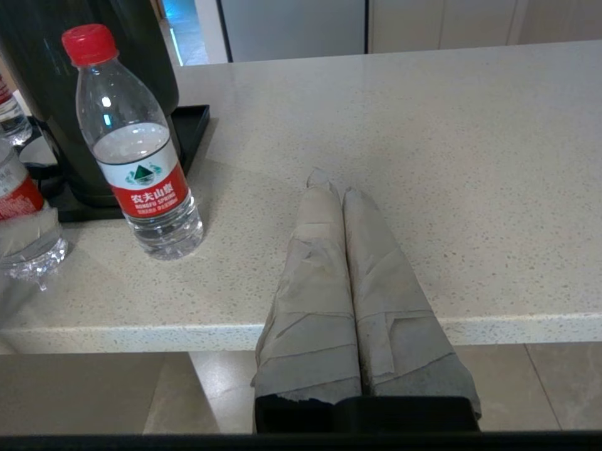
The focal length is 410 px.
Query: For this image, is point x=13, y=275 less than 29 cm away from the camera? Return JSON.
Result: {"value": false}
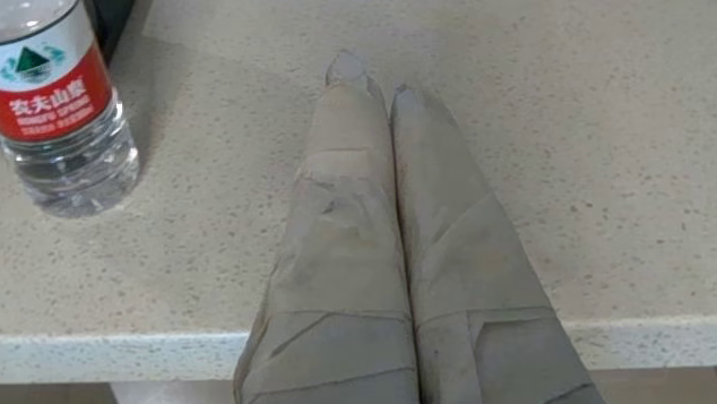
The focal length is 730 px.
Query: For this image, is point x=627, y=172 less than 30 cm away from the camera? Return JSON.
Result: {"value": false}
